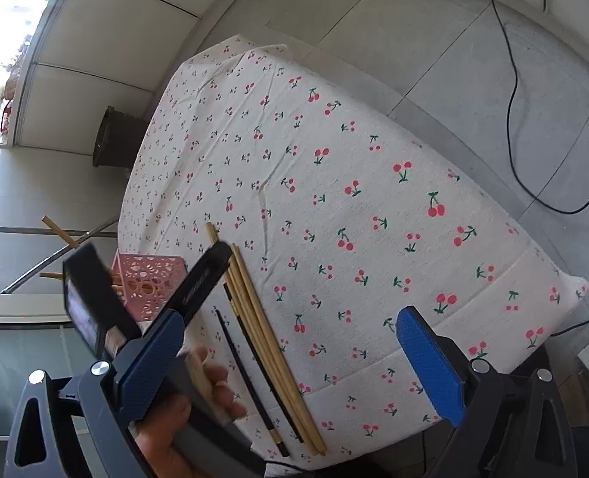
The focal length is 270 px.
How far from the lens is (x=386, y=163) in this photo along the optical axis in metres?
0.186

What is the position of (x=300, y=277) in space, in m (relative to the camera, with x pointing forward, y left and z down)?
(0.233, -0.006, 0.034)

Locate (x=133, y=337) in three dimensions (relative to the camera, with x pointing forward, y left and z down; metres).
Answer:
(0.134, 0.099, 0.061)

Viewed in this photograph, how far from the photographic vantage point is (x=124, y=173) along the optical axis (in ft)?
3.175

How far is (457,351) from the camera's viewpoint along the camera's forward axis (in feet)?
0.242

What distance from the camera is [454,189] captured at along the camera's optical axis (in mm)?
155

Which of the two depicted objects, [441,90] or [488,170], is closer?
[488,170]

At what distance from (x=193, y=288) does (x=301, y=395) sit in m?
0.152

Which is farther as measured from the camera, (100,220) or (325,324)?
(100,220)

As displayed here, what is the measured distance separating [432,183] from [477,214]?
0.128 feet

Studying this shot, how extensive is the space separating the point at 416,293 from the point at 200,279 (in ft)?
0.490

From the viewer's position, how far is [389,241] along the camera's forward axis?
0.185m

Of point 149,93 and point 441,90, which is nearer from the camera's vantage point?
point 441,90

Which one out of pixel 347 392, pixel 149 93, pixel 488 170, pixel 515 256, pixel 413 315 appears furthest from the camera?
pixel 149 93

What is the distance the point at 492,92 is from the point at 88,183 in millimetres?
1357

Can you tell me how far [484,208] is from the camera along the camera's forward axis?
0.470 feet

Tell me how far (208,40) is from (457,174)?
1.212 meters

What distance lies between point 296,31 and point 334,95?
1.930 ft

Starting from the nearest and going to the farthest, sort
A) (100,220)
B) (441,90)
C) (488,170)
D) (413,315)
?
(413,315) → (488,170) → (441,90) → (100,220)

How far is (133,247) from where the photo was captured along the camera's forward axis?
0.484 metres

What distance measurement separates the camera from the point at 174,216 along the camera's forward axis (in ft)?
1.242

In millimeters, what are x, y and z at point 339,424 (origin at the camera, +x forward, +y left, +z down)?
(198, -42, 170)

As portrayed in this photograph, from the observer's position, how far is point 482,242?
142mm
